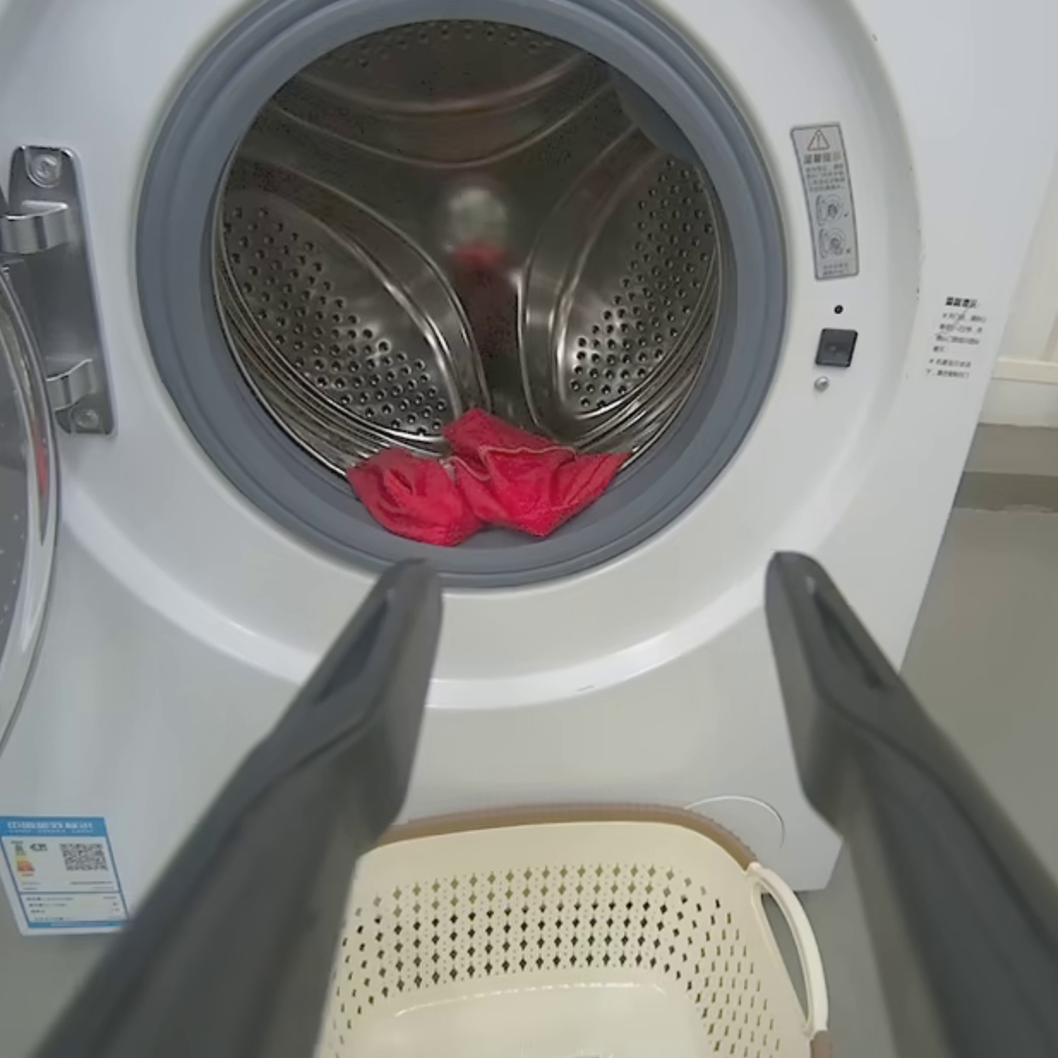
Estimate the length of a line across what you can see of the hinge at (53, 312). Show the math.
True size ≈ 13.9 cm
Edges: (28, 146), (72, 433)
Size in pixels = √((72 − 28)² + (433 − 146)²) = 290 px
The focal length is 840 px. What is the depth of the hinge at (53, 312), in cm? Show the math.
Distance from the camera = focal length × true size / size in pixels = 840 × 13.9 / 290 = 40.3 cm
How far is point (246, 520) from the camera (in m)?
0.46
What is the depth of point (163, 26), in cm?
36.0
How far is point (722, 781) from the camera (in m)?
0.57
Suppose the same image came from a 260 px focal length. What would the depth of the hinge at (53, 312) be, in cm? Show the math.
Distance from the camera = focal length × true size / size in pixels = 260 × 13.9 / 290 = 12.5 cm
